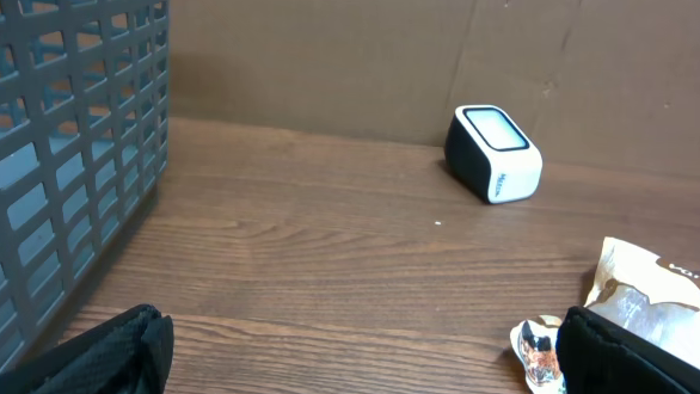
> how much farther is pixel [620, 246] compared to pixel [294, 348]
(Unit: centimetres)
about 7 cm
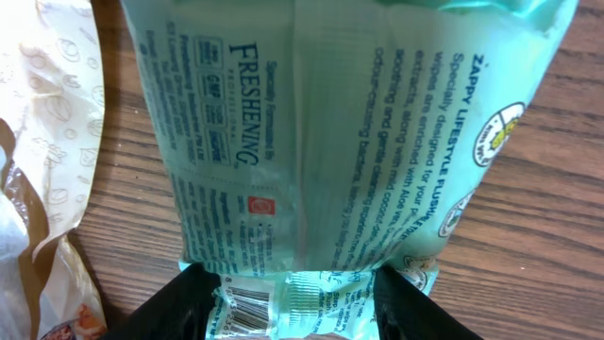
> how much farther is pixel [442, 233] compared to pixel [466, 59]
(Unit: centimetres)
about 2 cm
